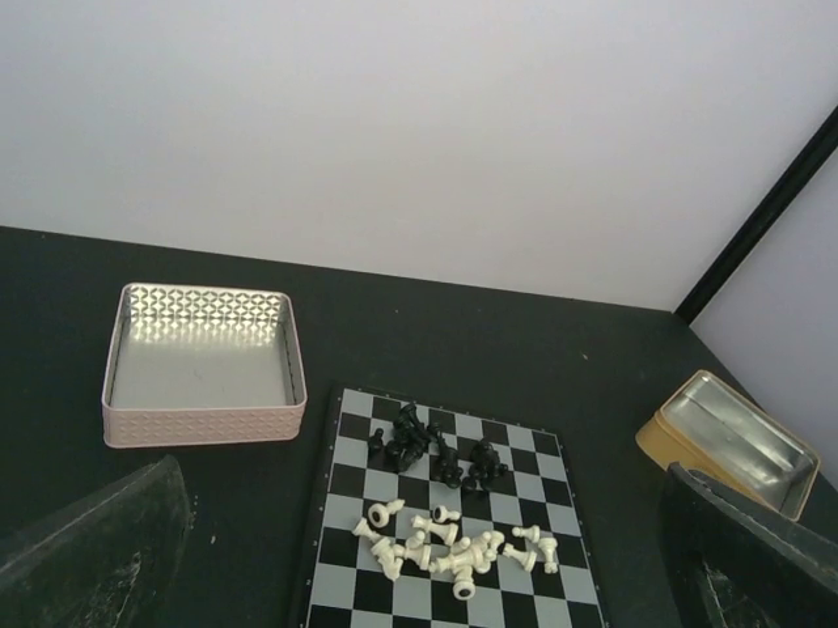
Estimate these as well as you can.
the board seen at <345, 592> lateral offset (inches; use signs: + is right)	-2.5
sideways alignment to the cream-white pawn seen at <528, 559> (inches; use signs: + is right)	3.6
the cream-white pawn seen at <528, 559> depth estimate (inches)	17.7
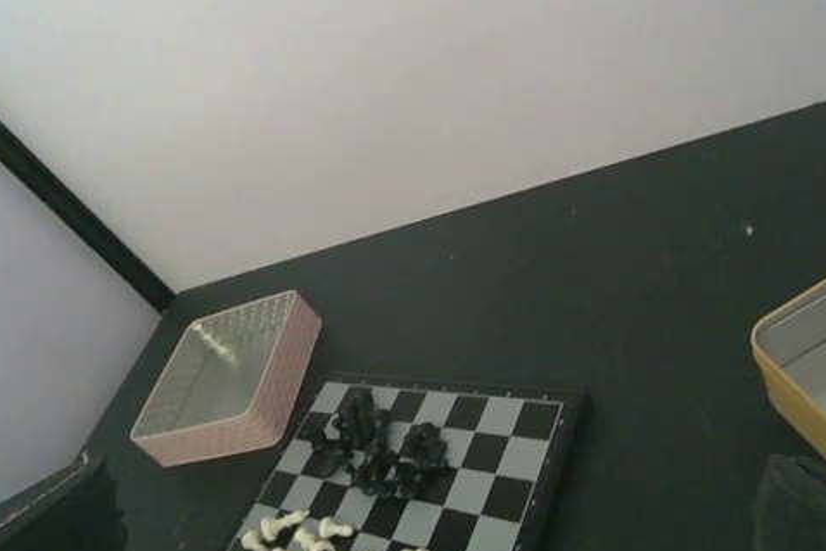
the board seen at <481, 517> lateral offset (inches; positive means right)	1.4
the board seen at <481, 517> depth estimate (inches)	18.2
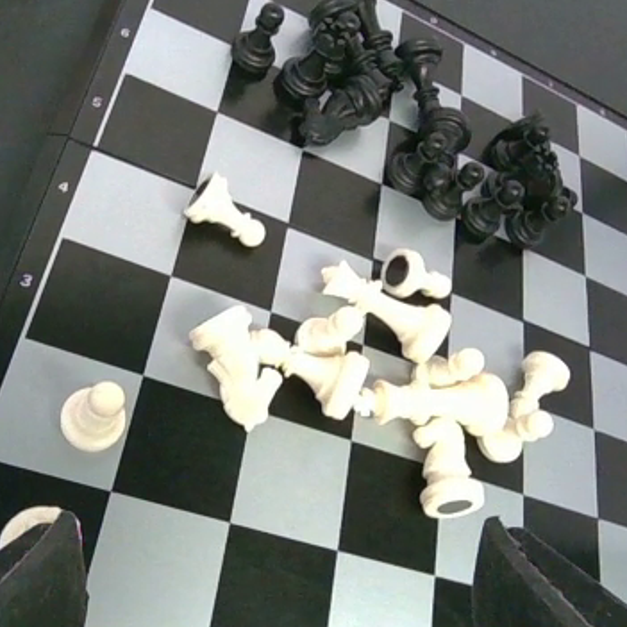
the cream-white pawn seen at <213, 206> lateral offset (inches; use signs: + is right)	-0.8
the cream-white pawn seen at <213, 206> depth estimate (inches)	8.0
